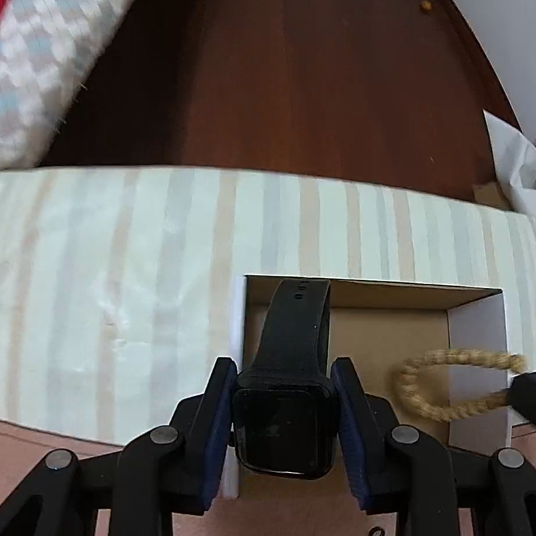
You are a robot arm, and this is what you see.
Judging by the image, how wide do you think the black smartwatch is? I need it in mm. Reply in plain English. That'd be about 28 mm.
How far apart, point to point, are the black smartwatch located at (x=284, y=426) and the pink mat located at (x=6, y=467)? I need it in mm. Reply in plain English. About 258 mm, straight-line.
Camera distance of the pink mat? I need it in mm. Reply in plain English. Depth: 186 mm.
